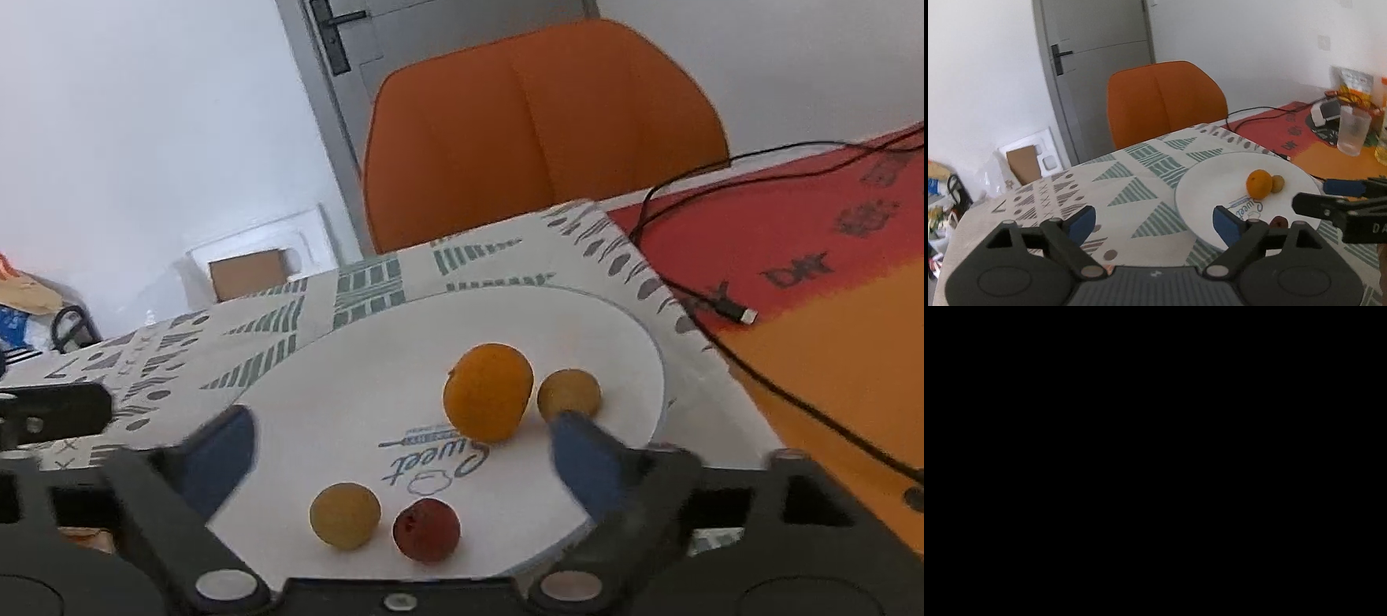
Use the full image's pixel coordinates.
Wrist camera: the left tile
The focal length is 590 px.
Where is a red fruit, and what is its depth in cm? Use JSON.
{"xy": [425, 532], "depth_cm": 19.0}
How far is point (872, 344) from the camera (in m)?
0.220
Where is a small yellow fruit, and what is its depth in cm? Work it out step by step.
Location: (570, 393)
Endpoints: (537, 398), (602, 391)
Apparent size = √((602 - 537)² + (398 - 391)²) = 65 px
True size ≈ 2.7 cm
Depth = focal length × true size / apparent size = 590 × 2.7 / 65 = 24.5 cm
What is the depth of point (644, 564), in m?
0.060
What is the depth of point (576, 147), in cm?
74.0
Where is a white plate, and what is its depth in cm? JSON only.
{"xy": [621, 321], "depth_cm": 24.8}
